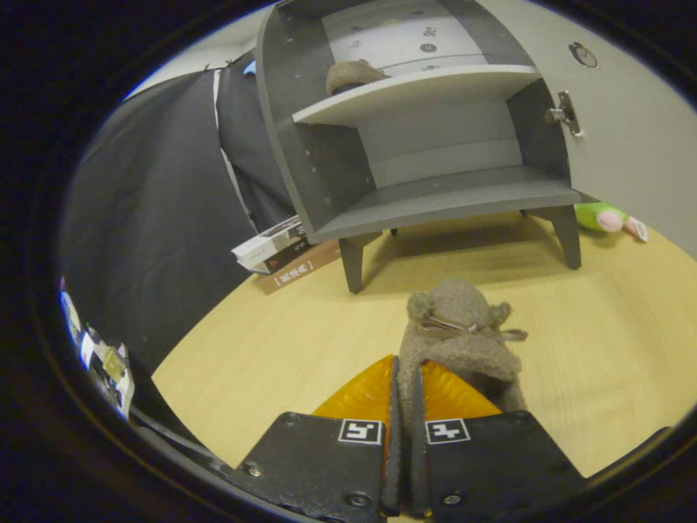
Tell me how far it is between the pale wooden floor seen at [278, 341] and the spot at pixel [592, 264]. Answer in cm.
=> 46.8 centimeters
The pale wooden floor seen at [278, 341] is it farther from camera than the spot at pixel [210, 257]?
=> No.
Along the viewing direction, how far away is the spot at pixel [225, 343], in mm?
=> Maybe 355 millimeters.
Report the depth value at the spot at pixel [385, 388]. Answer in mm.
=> 98 millimeters, roughly.
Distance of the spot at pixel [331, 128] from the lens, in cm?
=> 36.8 centimeters, roughly.
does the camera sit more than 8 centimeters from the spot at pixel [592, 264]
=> Yes.
